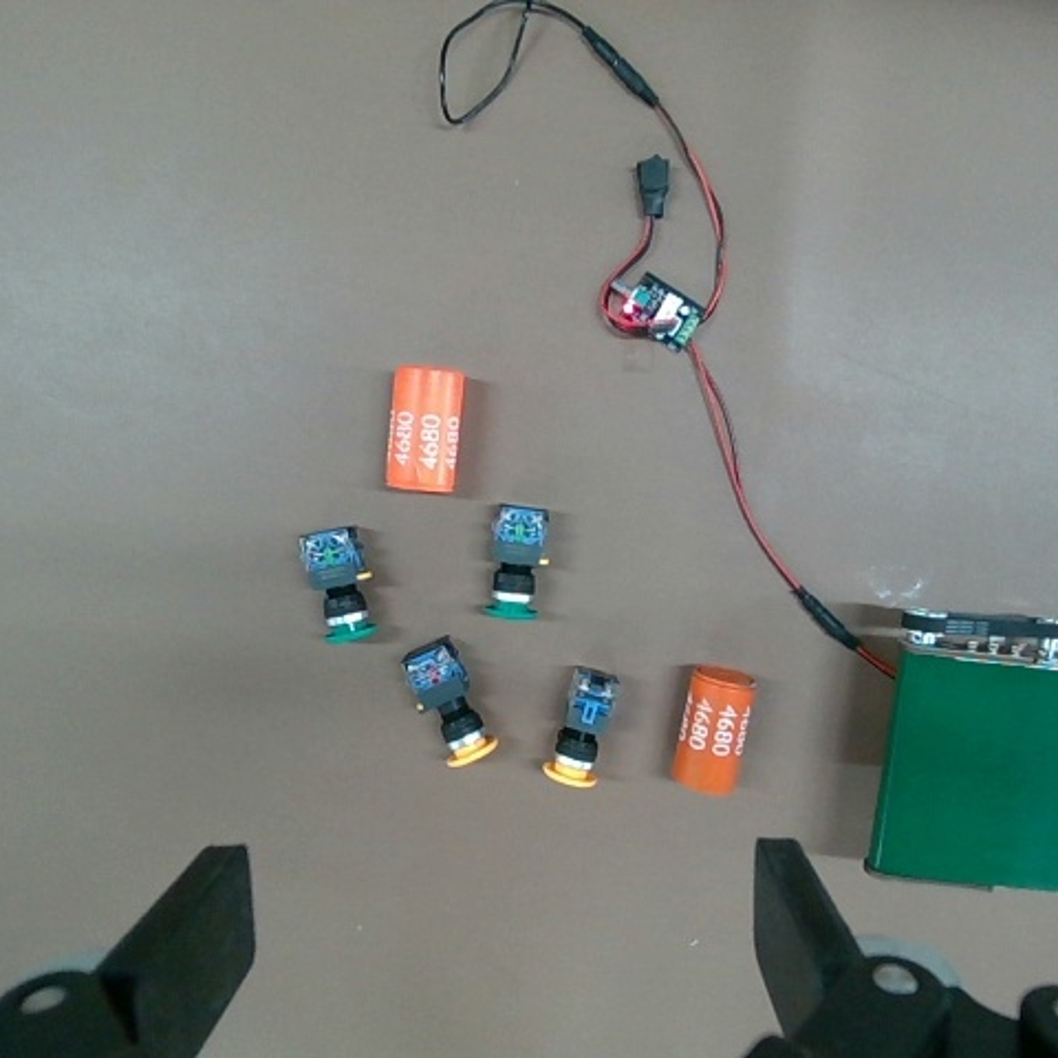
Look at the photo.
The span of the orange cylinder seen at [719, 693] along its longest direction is 3.4 inches.
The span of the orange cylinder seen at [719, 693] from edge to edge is 1.7 inches.
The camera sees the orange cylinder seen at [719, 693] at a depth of 22.7 inches.
